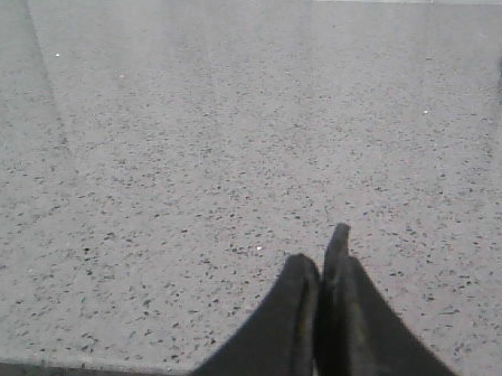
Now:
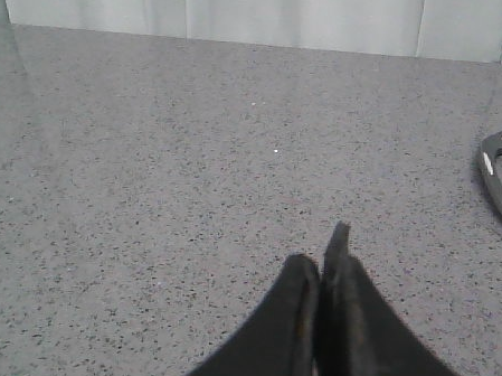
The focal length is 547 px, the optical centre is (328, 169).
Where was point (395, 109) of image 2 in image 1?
[412, 33]
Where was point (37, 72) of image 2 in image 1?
[48, 18]
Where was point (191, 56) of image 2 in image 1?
[203, 8]
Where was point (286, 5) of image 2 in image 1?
out of view
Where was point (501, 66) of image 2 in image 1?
out of view
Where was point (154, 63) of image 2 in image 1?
[166, 11]
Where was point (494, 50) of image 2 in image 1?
out of view
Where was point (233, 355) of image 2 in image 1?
on the gripper
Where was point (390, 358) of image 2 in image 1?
on the gripper
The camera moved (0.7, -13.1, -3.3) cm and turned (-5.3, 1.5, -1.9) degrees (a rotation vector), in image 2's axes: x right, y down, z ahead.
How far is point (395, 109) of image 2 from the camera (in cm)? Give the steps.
Same point in image 1: (412, 33)
Lens distortion: small
With the camera's turn undone = (412, 33) rotated by (5.3, -1.5, 1.9) degrees = (405, -19)
Shift in y = -19 - 109 = -128 px
Pixels from centre = -19 - 169 = -188 px
Depth = (focal length · move down - pixels from centre · move ahead) / shift = (547 · (-13.1) - (-188) · (-3.3)) / (-128) = (-7165.7 - 620.4) / (-128) = -7786.1 / (-128) = 60.8 cm
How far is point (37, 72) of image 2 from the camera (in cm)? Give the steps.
Same point in image 1: (48, 18)
Lens distortion: small
With the camera's turn undone = (48, 18) rotated by (5.3, -1.5, 1.9) degrees = (27, -51)
Shift in y = -51 - 72 = -123 px
Pixels from centre = -51 - 169 = -220 px
Depth = (focal length · move down - pixels from centre · move ahead) / shift = (547 · (-13.1) - (-220) · (-3.3)) / (-123) = (-7165.7 - 726) / (-123) = -7891.7 / (-123) = 64.2 cm
